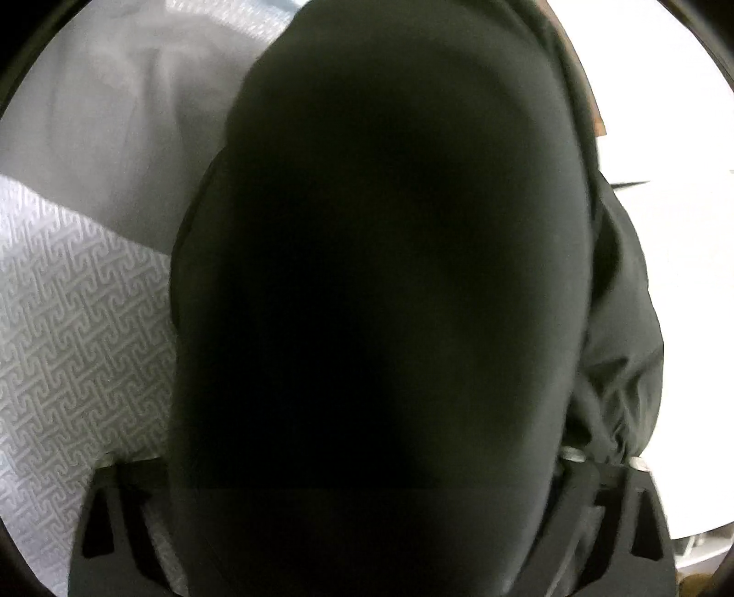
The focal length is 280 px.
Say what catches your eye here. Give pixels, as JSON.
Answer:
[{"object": "patterned white bedspread", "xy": [69, 322]}, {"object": "garment", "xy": [390, 299]}]

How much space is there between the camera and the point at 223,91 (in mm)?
76
